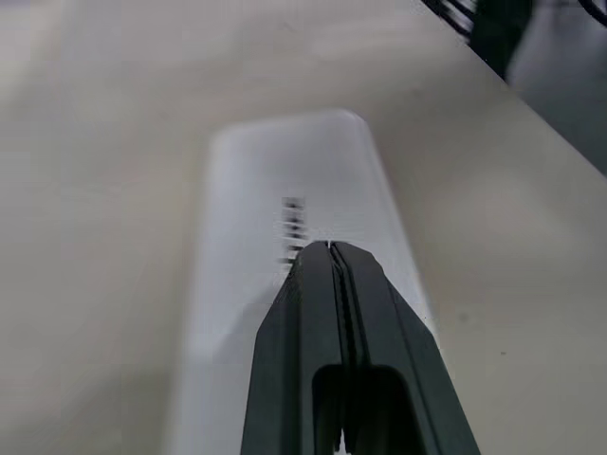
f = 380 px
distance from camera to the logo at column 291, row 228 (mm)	139
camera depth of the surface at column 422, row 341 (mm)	64
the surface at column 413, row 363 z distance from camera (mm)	60
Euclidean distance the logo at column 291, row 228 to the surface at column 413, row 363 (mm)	85
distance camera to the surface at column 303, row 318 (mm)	64
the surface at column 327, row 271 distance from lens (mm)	75
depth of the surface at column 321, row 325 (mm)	63
